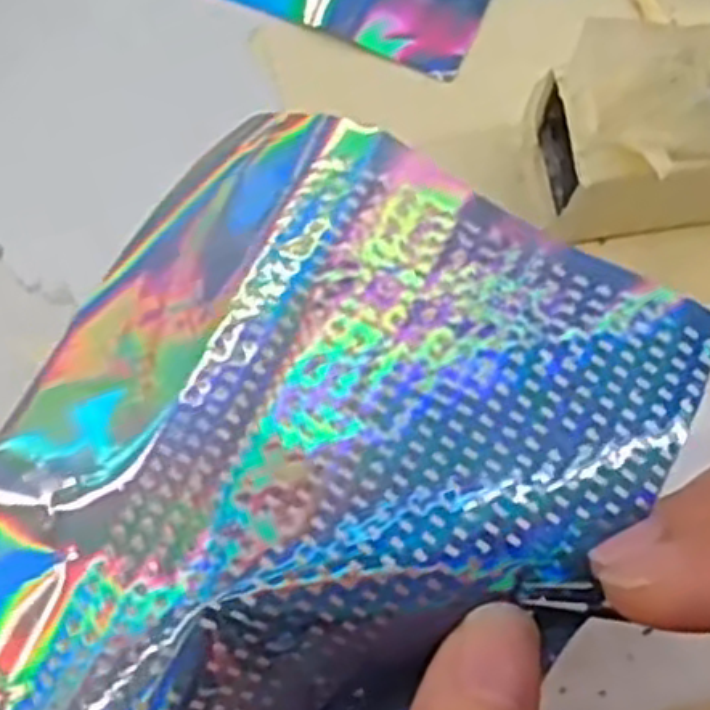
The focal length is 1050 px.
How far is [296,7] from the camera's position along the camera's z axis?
270 millimetres

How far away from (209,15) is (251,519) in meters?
0.160

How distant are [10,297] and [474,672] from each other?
14.8cm

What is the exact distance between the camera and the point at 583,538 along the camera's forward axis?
0.536 ft

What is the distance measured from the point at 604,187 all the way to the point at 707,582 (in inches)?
4.31

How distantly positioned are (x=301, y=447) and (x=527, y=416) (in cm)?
3.6

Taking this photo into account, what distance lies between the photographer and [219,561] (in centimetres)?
15.7

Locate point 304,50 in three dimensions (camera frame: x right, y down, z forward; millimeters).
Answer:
(-13, -76, 267)

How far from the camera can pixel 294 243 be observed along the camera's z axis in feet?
0.577

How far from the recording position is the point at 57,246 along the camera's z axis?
25.3 centimetres

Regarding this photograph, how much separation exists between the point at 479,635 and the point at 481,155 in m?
0.137

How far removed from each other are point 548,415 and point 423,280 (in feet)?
0.099

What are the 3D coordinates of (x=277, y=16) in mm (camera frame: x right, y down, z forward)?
(-20, -85, 270)

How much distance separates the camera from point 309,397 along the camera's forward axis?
166mm

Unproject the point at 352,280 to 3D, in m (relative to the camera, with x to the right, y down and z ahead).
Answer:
(0.000, -0.012, 0.173)

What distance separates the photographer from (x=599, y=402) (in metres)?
0.169

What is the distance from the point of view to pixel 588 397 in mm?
169

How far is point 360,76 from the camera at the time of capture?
0.870 ft
